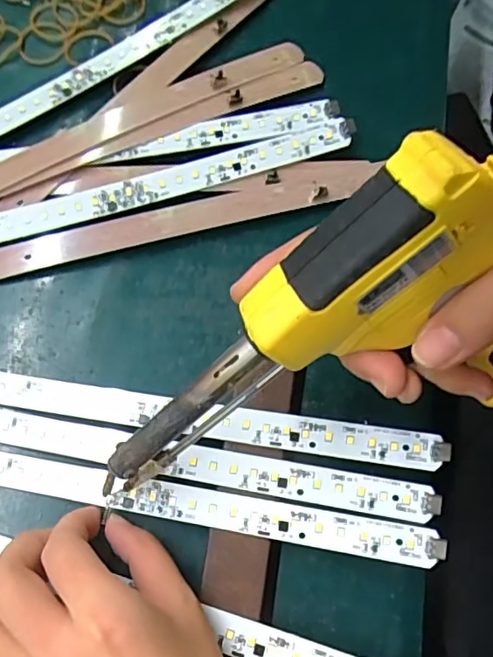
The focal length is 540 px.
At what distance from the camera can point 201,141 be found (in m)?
0.342

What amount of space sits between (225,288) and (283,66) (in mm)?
153

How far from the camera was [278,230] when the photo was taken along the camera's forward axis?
0.328 metres

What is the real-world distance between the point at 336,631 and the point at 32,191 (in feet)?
0.949

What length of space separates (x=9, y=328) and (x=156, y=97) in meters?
0.164

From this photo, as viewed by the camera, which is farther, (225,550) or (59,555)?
(225,550)

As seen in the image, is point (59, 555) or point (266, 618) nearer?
point (59, 555)

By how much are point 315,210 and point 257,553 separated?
0.195 m

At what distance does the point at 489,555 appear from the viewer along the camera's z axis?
1.155 feet

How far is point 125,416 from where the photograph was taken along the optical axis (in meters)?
0.268

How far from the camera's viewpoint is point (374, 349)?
0.209 meters

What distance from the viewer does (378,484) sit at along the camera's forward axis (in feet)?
0.817

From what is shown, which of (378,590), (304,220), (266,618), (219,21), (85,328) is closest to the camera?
(266,618)

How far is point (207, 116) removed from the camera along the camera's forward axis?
1.154 feet

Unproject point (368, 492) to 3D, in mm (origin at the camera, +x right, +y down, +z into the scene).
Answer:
(56, 77, 248)

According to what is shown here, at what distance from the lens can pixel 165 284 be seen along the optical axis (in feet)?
1.021

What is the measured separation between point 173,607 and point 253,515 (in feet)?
0.192

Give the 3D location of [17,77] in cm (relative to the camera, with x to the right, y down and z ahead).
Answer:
(-14.6, -15.4, 36.2)

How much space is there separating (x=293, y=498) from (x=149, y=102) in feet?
0.802

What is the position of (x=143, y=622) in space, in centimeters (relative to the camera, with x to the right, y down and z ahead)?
(-3.8, 10.9, 18.2)

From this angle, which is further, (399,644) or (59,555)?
(399,644)

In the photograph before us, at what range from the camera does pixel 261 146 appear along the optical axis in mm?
341

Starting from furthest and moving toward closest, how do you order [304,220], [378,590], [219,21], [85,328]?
[219,21], [304,220], [85,328], [378,590]
